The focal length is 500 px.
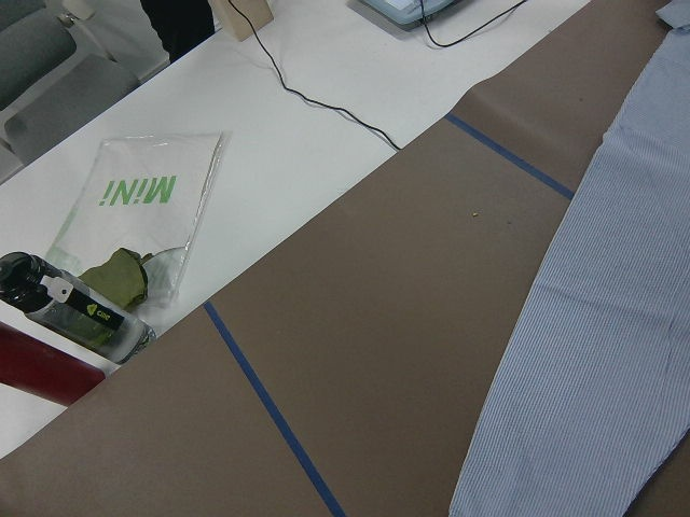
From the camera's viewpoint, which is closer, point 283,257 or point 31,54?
point 283,257

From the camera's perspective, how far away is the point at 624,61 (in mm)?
634

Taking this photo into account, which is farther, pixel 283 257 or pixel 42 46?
pixel 42 46

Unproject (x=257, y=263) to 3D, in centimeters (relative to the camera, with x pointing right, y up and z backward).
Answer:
(-11.1, -0.2, -63.1)

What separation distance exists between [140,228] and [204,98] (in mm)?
317

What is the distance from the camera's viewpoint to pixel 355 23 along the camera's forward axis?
3.303ft

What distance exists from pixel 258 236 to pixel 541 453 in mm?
512

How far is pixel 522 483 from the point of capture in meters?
0.430

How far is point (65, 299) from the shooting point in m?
0.574

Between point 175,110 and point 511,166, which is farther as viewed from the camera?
point 175,110

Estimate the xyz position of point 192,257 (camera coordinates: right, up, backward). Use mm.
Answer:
(-244, 6, -800)

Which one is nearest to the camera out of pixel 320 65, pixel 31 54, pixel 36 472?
pixel 36 472

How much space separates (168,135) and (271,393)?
2.118ft

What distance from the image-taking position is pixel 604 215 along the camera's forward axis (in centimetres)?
53.4

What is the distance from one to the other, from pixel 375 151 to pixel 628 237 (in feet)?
1.365

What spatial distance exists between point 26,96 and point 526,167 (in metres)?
1.993

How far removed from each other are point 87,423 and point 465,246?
1.572 ft

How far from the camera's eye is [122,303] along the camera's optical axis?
28.87 inches

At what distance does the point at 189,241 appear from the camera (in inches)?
32.19

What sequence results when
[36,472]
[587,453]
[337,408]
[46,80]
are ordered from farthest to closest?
[46,80] > [36,472] > [337,408] > [587,453]

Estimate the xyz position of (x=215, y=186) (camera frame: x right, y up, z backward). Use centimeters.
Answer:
(-22.7, 13.0, -87.2)

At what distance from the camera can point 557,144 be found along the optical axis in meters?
0.598

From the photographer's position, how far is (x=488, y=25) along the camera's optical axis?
0.899 m
